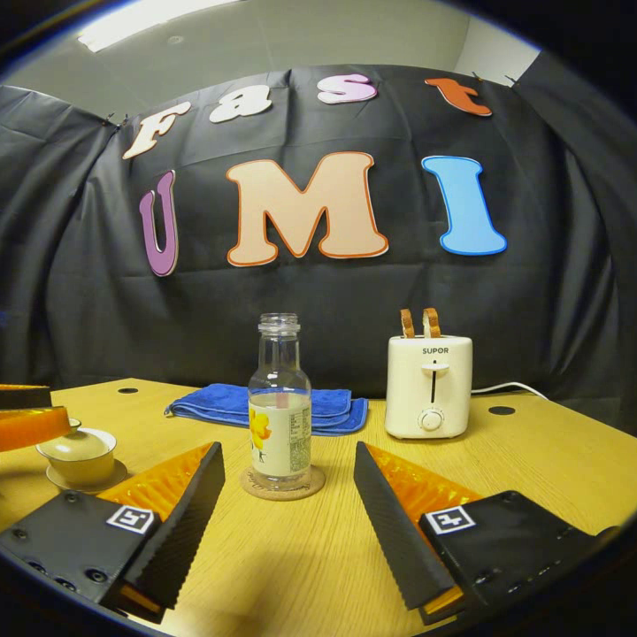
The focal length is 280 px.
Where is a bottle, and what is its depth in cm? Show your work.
Position in the image: (280, 383)
Endpoints: (249, 402), (310, 402)
Size in pixels = 310 - 249 = 61 px
Actual size ≈ 5.7 cm
Depth = focal length * actual size / size in pixels = 280 * 5.7 / 61 = 26.2 cm
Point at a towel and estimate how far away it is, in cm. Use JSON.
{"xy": [213, 403], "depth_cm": 51.9}
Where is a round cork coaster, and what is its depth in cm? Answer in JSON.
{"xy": [253, 487], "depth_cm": 25.6}
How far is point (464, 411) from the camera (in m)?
0.328
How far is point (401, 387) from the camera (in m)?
0.365
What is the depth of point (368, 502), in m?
0.108
